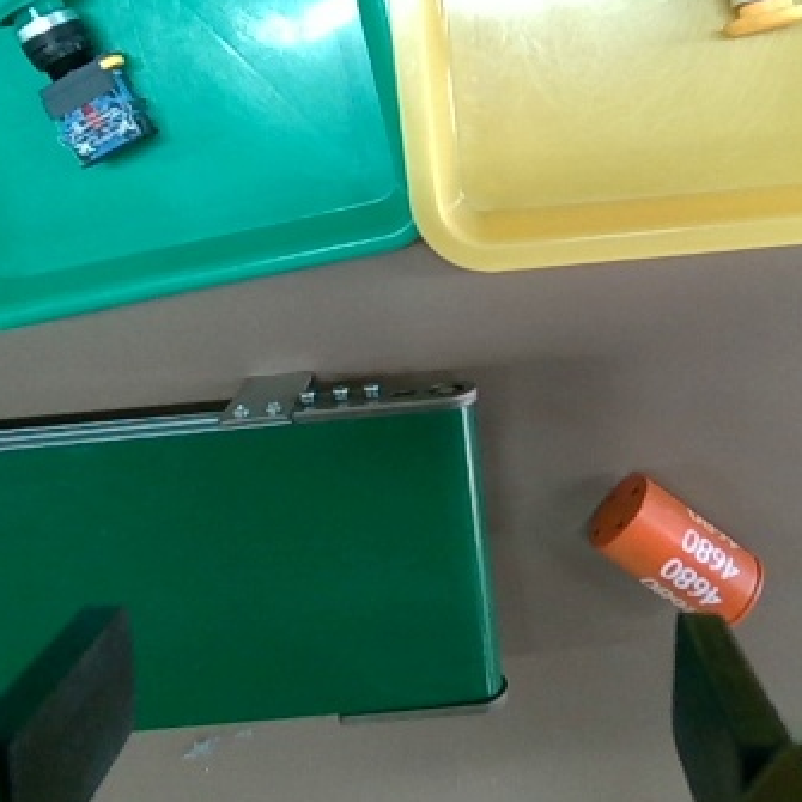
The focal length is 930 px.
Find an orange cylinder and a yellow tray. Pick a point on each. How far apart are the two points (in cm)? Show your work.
Orange cylinder: pixel (645, 527), depth ≈ 45.6 cm
Yellow tray: pixel (587, 125), depth ≈ 44.8 cm
Gap across the image ≈ 19.9 cm
Depth gap = 45.6 - 44.8 = 0.8 cm
Straight-line distance = √(gap across the image² + depth gap²) = √(19.9² + 0.8²) = 19.9 cm
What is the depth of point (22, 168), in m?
0.454
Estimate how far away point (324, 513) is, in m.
0.422
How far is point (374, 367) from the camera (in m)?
0.477
